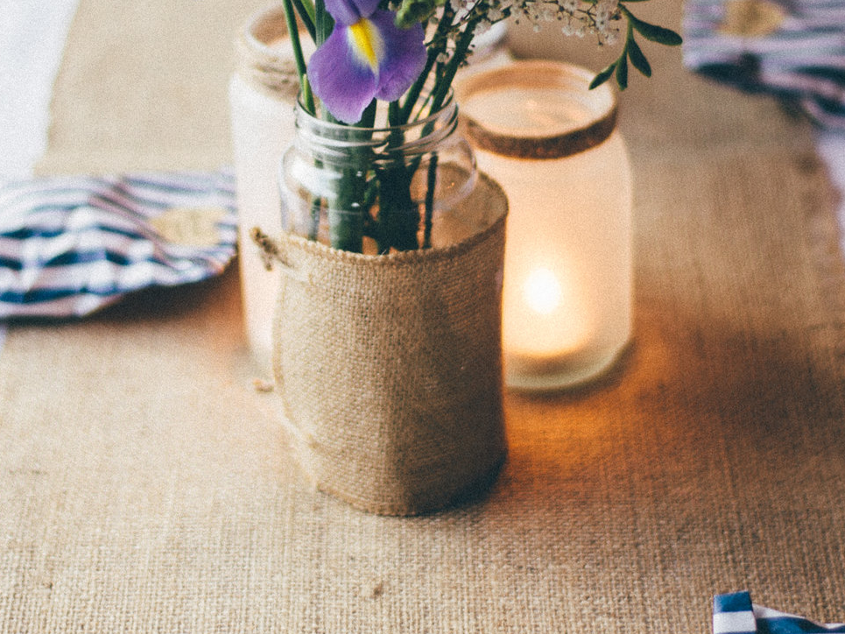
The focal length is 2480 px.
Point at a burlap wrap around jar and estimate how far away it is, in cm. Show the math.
Location: (395, 362)
Edge pixels: (390, 516), (395, 253)
Span in the image = sqrt((395 - 390)^2 + (516 - 253)^2) = 263 px
Physical span ≈ 9.3 cm
Depth = focal length * physical span / span in the image = 2480 * 9.3 / 263 = 87.7 cm
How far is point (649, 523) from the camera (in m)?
0.92
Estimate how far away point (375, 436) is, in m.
0.89
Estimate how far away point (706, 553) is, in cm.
90.3
